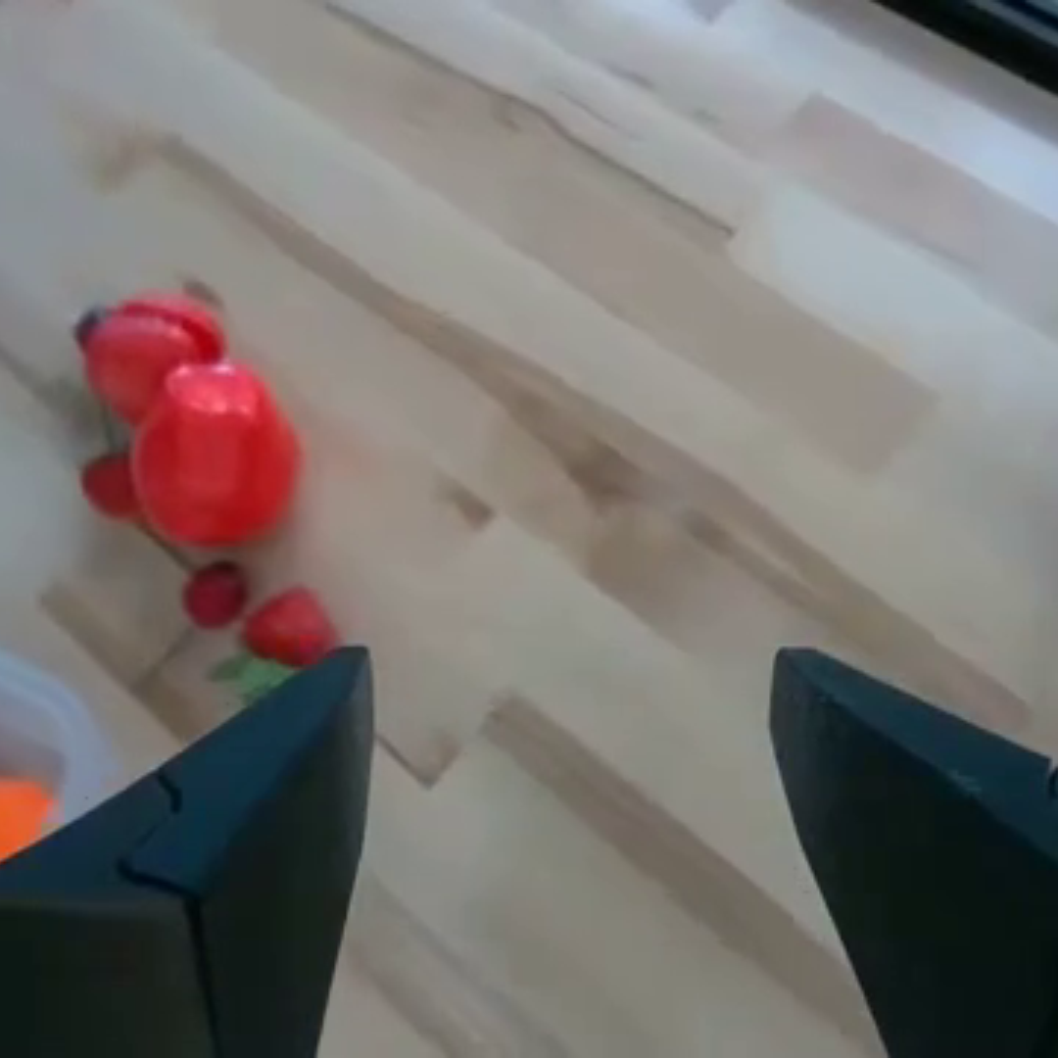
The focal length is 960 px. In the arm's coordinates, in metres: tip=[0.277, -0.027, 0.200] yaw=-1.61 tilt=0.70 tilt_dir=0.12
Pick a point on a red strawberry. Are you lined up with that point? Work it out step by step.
Red strawberry: at (292, 633)
Spot straight below the gripper: (627, 794)
Error right in the picture ~ -0.104 m
Error up in the picture ~ 0.048 m
Picture right, in the arm's axes = (cos(yaw), sin(yaw)) = (cos(-1.61), sin(-1.61)) = (-0.039, -0.999)
Picture up, in the arm's axes = (-sin(yaw), cos(yaw)) = (0.999, -0.039)
Move = error right * picture right + error up * picture up = -0.104 * (-0.039, -0.999) + 0.048 * (0.999, -0.039) = (0.052, 0.102) m
Target = tip + move = (0.277, -0.027) + (0.052, 0.102) = (0.329, 0.075) m
Length of the move = sqrt(0.052**2 + 0.102**2) = 0.114 m
Lined up (within 0.02 m)? 0.114 >= 0.02, so no
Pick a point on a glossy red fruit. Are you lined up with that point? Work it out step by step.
Glossy red fruit: at (213, 445)
Spot straight below the gripper: (627, 794)
Error right in the picture ~ -0.126 m
Error up in the picture ~ 0.104 m
Picture right, in the arm's axes = (cos(yaw), sin(yaw)) = (cos(-1.61), sin(-1.61)) = (-0.039, -0.999)
Picture up, in the arm's axes = (-sin(yaw), cos(yaw)) = (0.999, -0.039)
Move = error right * picture right + error up * picture up = -0.126 * (-0.039, -0.999) + 0.104 * (0.999, -0.039) = (0.109, 0.122) m
Target = tip + move = (0.277, -0.027) + (0.109, 0.122) = (0.386, 0.095) m
Length of the move = sqrt(0.109**2 + 0.122**2) = 0.164 m
Lined up (within 0.02 m)? 0.164 >= 0.02, so no
